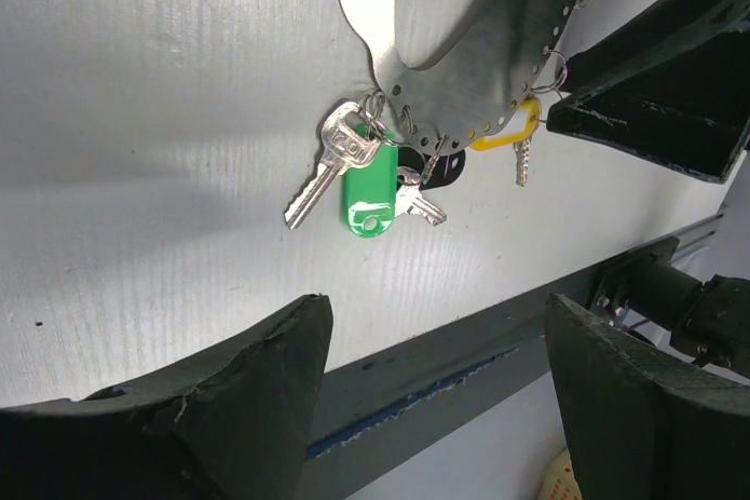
[request] Answer right or left: where is the plain silver key at (349, 151) relative to the yellow-tagged key at (518, 132) in the photo?
[reply] Left
[request] Which direction, right or left, takes the gripper closer to the green-tagged key at (368, 194)?
[reply] Left
[request] Determine whether a 70 millimeters forward translation of the gripper moves the fingertips beyond the point level with the yellow-tagged key at (518, 132). Return a boolean.
[reply] False
